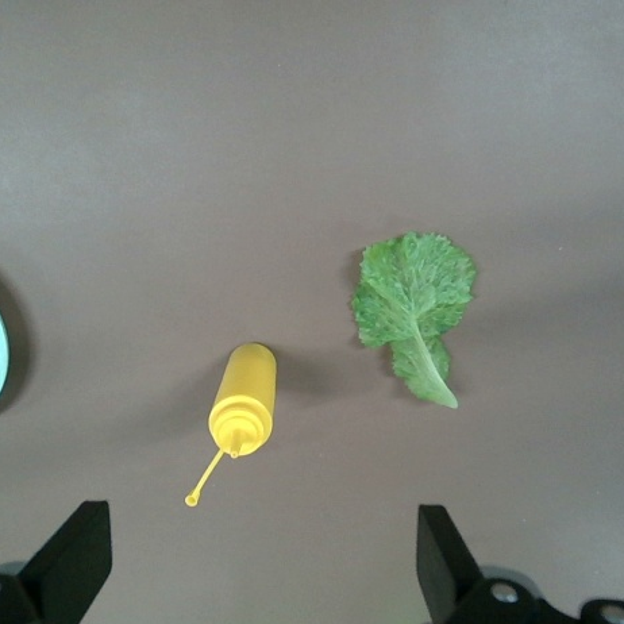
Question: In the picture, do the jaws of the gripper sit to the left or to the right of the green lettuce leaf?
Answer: left

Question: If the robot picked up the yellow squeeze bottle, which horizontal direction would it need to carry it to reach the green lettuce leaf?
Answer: right

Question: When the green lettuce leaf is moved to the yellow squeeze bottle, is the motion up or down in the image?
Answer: down

